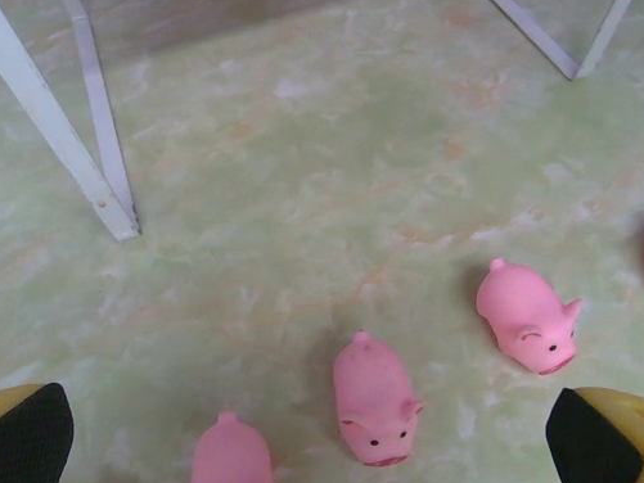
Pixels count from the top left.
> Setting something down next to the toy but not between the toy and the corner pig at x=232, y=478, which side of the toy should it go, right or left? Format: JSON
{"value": "right"}
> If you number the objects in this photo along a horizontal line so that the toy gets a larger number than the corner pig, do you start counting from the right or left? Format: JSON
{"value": "left"}
